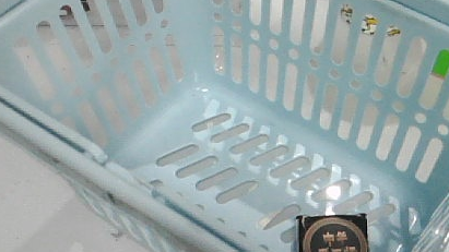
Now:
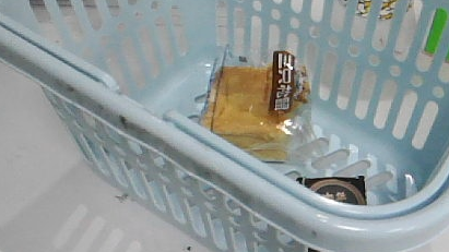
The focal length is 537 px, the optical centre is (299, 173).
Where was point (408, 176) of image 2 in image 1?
[411, 209]
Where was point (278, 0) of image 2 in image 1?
[276, 31]
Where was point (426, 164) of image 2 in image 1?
[430, 197]
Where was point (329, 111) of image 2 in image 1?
[330, 140]
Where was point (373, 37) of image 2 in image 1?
[375, 73]
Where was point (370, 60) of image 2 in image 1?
[372, 95]
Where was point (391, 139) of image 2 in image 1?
[394, 170]
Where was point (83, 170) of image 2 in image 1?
[78, 205]
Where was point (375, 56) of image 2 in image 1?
[377, 91]
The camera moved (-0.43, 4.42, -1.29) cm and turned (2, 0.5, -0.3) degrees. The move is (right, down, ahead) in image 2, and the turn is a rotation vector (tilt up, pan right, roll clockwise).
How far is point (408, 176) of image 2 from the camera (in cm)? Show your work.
In image 1: (411, 209)
Lens distortion: small
Corrected for the turn = (411, 209) rotated by (-2, -0.5, 0.3) degrees = (406, 228)
Shift in y = 228 − 176 = 52 px
Pixels from centre = 228 − 173 = 55 px
Depth = (focal length × move down − pixels from centre × move ahead) / shift = (537 × 4.42 − 55 × (-1.29)) / 52 = (2373.54 − (-70.95)) / 52 = 2444.49 / 52 = 47.0 cm
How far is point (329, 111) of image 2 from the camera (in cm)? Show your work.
In image 1: (330, 140)
Lens distortion: small
Corrected for the turn = (330, 140) rotated by (-2, -0.5, 0.3) degrees = (325, 159)
Shift in y = 159 − 111 = 48 px
Pixels from centre = 159 − 173 = -14 px
Depth = (focal length × move down − pixels from centre × move ahead) / shift = (537 × 4.42 − (-14) × (-1.29)) / 48 = (2373.54 − 18.06) / 48 = 2355.48 / 48 = 49.1 cm
